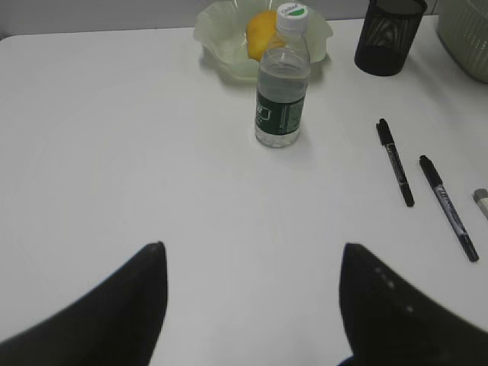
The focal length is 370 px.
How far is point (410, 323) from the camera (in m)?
0.075
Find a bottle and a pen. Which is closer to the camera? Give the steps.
Bottle: at (284, 75), depth ≈ 40.7 cm
Pen: at (431, 173), depth ≈ 45.9 cm
Comparison: 40.7 < 45.9
Answer: bottle
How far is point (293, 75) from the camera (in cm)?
40.6
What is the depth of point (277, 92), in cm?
42.2
